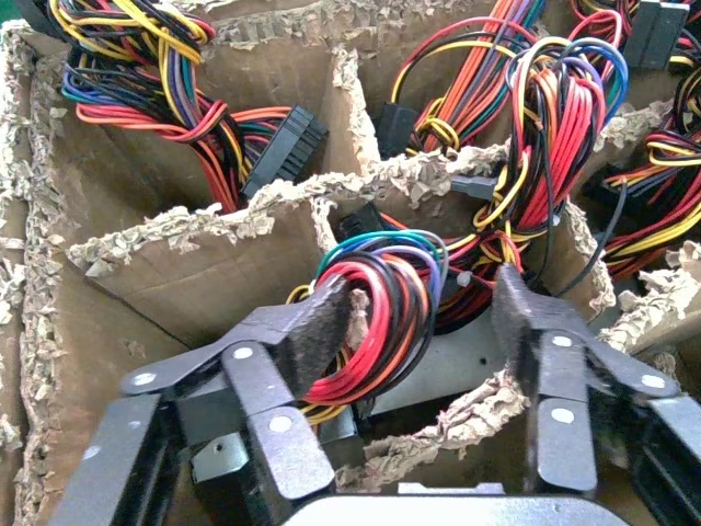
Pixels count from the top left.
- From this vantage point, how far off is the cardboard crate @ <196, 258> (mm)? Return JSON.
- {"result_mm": 184}
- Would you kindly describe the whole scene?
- A black two-fingered gripper reaches down into a worn cardboard container split into compartments by dividers with ragged edges. Bundles of red, yellow, black, orange and blue wires sit in several compartments, some ending in black connectors. One looped bundle lies between the gripper's fingers.
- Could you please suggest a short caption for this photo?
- Gripper reaching for bundled cables
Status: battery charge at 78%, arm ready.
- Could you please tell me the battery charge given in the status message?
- The battery charge is 78%.
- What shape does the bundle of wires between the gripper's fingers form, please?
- A curved loop
